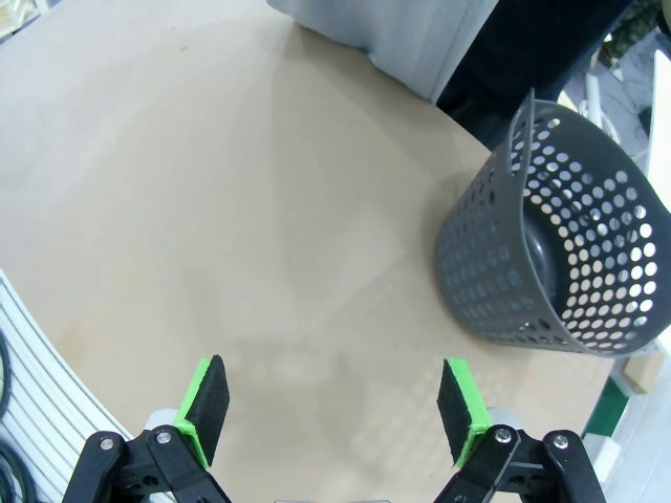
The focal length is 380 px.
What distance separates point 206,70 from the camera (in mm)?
474

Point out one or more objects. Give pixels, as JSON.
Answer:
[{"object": "black mesh basket", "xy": [503, 274]}]

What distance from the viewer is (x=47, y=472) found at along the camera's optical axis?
12.06 inches

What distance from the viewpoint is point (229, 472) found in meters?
0.357

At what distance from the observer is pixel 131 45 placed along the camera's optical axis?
46.7 cm

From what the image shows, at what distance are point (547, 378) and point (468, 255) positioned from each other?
0.830ft

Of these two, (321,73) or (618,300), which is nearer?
(618,300)

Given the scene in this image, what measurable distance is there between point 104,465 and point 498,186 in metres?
0.305

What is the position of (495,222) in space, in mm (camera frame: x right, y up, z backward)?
(130, 32, -293)

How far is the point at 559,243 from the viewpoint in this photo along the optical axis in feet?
1.443

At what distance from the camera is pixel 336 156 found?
472mm

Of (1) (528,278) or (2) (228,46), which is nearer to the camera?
(1) (528,278)

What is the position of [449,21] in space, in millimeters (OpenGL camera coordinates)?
(124, 264, -346)

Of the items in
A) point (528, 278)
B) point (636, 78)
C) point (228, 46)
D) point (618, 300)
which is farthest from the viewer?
point (636, 78)

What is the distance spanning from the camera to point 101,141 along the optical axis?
420 mm

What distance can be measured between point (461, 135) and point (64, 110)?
0.590 m

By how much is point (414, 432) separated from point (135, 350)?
328 mm

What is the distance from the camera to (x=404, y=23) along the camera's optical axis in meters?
0.387
